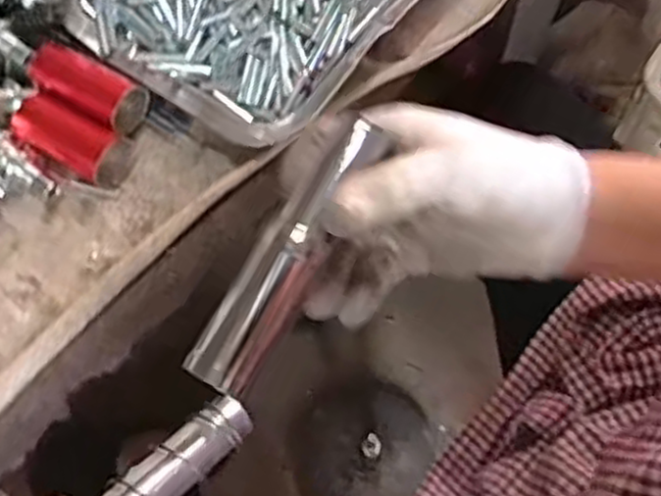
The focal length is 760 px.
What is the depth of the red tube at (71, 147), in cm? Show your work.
Edges: (14, 113), (127, 173)
Actual size ~ 7.2 cm
Size in pixels = sqrt((127 - 14)**2 + (173 - 113)**2) = 128 px
Distance = focal length * actual size / size in pixels = 760 * 7.2 / 128 = 42.8 cm
